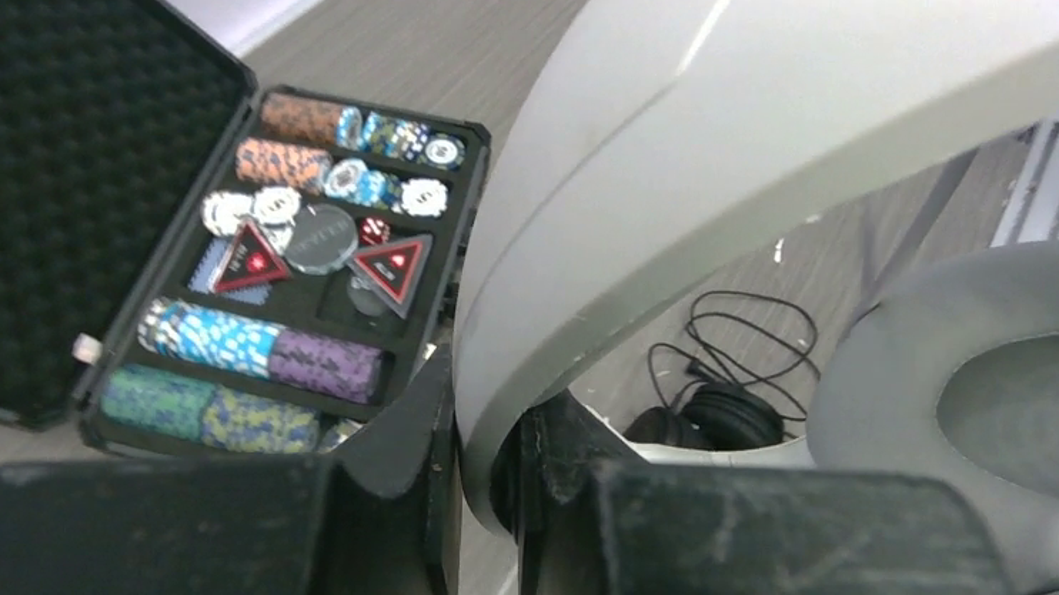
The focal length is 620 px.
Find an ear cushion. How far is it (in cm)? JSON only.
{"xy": [738, 420], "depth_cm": 40.8}
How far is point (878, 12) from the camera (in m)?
0.064
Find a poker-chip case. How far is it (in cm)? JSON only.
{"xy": [74, 103], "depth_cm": 45.3}
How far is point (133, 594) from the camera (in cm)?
3.0
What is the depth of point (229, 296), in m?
0.453
